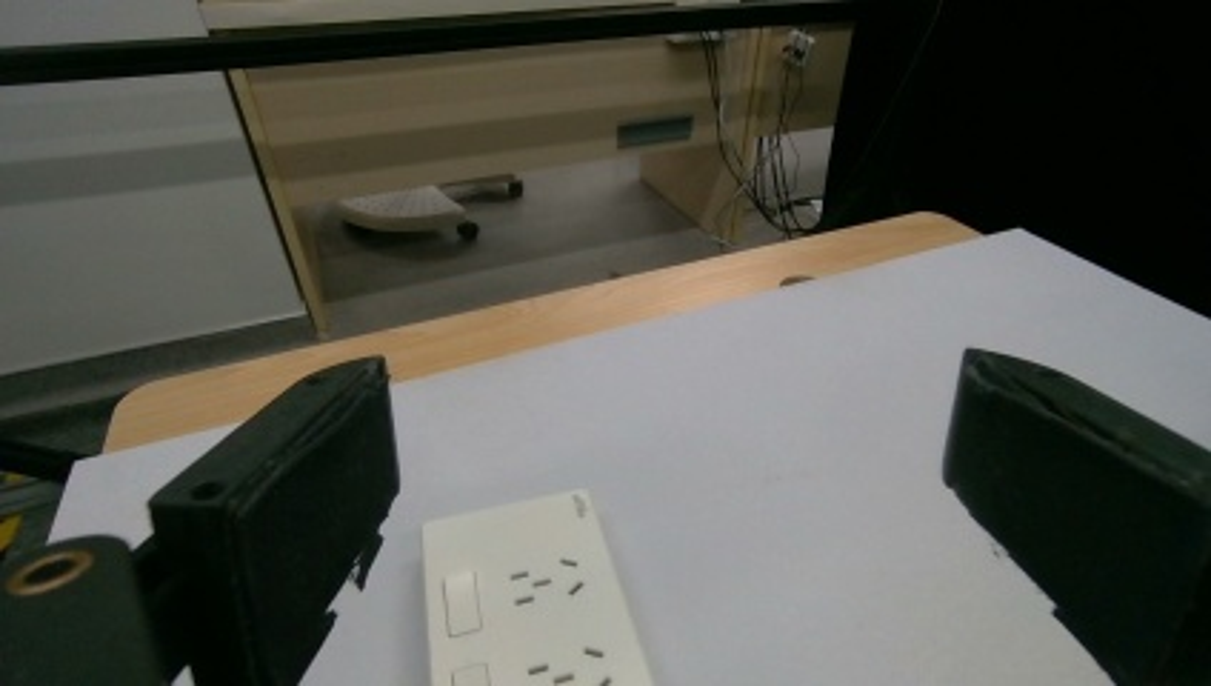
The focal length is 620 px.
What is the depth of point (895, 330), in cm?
48.4
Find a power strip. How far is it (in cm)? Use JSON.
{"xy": [532, 627], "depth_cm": 26.3}
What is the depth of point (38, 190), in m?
1.149
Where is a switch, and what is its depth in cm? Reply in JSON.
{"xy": [464, 621], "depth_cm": 26.4}
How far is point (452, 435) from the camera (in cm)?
38.7
